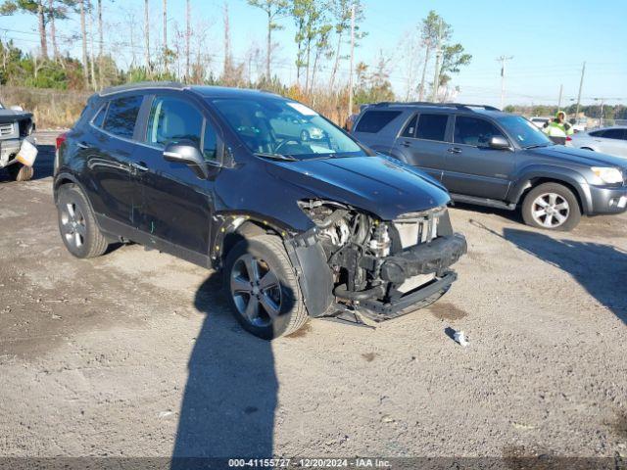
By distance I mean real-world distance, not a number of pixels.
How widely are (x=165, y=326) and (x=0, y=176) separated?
29.1 ft

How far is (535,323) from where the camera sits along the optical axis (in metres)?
4.53

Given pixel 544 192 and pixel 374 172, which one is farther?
pixel 544 192

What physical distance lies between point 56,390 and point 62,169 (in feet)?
10.5

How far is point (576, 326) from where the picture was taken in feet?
14.7

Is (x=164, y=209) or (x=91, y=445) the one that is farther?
(x=164, y=209)

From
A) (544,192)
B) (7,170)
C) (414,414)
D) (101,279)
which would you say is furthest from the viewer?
(7,170)

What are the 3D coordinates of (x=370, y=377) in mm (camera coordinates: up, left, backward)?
(-997, -401, -3523)

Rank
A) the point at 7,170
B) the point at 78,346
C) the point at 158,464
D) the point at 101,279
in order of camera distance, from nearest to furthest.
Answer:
the point at 158,464 < the point at 78,346 < the point at 101,279 < the point at 7,170

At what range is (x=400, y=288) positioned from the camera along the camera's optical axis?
3811mm

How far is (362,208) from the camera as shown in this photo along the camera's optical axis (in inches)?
137

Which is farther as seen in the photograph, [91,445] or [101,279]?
[101,279]

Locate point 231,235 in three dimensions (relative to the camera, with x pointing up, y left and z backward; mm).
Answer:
(-4, 656, -4039)

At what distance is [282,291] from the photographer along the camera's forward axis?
3.69 metres

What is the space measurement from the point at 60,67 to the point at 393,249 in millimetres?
39069

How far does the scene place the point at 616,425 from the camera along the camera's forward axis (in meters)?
3.10

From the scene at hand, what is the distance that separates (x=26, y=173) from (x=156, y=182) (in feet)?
24.5

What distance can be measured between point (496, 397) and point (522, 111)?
67.2 meters

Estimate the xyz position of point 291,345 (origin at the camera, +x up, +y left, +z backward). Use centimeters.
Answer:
(-86, 17, -391)

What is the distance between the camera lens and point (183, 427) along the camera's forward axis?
2.92 m

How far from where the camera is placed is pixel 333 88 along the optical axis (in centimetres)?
2978

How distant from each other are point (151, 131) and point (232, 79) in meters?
28.3

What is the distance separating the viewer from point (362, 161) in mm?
4422
